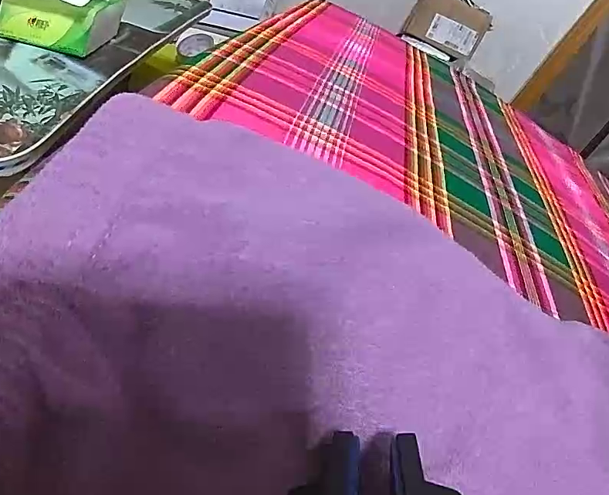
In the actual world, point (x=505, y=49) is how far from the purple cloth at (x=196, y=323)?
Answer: approximately 136.7 cm
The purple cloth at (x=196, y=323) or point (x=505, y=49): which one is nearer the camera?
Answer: the purple cloth at (x=196, y=323)
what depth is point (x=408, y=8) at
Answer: approximately 120.8 cm
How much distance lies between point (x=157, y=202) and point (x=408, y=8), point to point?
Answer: approximately 130.1 cm
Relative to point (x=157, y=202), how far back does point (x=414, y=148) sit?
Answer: approximately 17.2 cm
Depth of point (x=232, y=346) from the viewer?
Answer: approximately 12.6 cm
